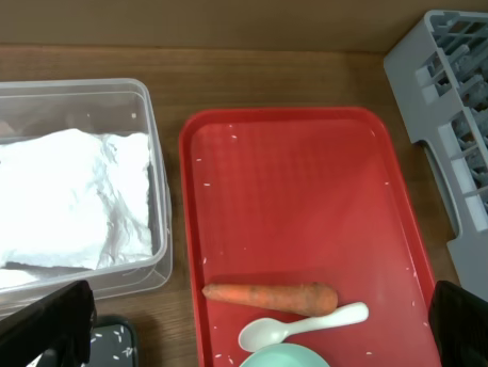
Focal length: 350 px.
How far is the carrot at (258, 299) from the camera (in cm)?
38.3
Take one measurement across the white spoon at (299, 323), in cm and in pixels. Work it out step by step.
Real size ~ 15.3 cm
Opposite edges: (239, 340), (365, 305)
Apparent size = sqrt((365 - 239)**2 + (340 - 305)**2) = 131 px
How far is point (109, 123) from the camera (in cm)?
38.1
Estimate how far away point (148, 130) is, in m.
0.332
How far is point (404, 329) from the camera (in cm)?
41.7
